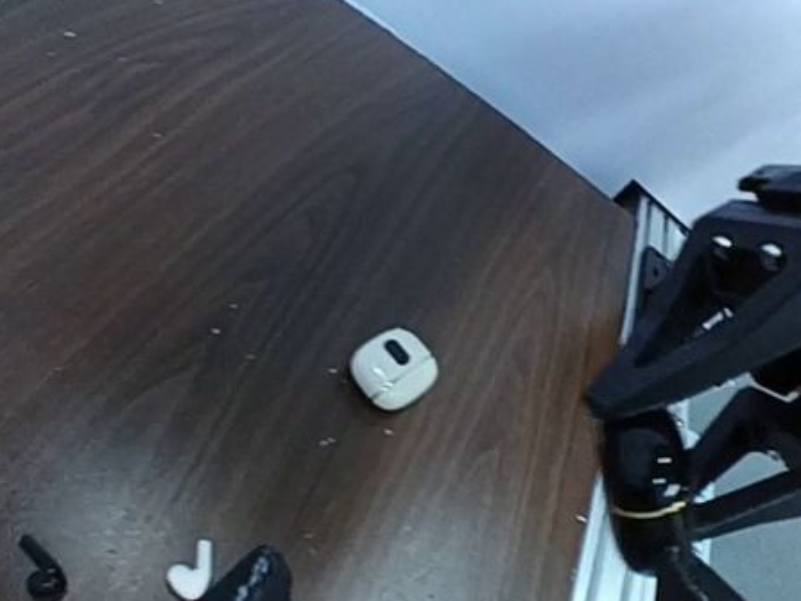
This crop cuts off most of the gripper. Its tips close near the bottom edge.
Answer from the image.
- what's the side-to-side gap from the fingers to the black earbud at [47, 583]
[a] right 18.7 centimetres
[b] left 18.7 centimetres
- [b]
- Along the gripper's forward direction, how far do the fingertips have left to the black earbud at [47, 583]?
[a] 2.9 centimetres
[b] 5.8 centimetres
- [b]
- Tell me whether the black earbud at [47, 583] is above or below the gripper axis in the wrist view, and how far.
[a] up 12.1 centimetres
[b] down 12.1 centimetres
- [b]
